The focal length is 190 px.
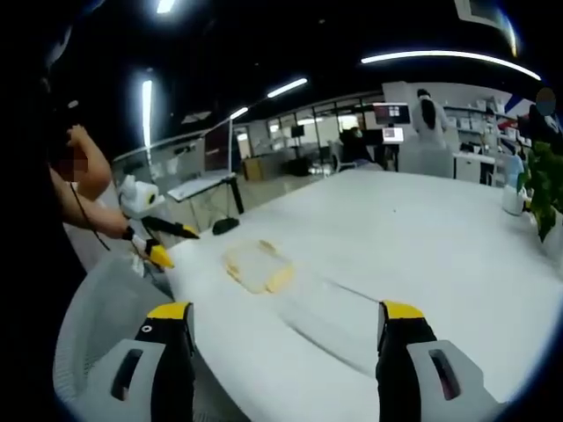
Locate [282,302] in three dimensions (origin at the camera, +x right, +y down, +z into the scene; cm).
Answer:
(-0.3, 14.2, 28.2)

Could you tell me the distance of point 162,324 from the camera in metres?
0.07

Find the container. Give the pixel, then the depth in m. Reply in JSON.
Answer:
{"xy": [257, 266], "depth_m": 0.386}

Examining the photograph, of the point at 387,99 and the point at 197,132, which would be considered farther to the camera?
the point at 197,132

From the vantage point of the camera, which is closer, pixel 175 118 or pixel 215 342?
pixel 215 342

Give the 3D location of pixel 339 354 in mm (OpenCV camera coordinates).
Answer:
(68, 173, 177)

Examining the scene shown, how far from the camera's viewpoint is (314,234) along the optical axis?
0.48 metres

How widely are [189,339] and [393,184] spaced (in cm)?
92.6

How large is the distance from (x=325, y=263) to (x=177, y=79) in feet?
13.13

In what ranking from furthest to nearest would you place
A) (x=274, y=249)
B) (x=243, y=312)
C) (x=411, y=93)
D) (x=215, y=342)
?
(x=411, y=93), (x=274, y=249), (x=243, y=312), (x=215, y=342)

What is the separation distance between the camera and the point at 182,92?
292.0 cm

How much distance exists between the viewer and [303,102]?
463.9cm

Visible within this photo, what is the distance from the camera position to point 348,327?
0.698 ft

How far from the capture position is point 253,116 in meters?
5.02

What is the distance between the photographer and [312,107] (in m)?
4.62

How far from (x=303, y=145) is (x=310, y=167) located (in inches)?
27.19

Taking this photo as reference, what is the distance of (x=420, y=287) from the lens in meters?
0.23

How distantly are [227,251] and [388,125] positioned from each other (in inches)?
132.70
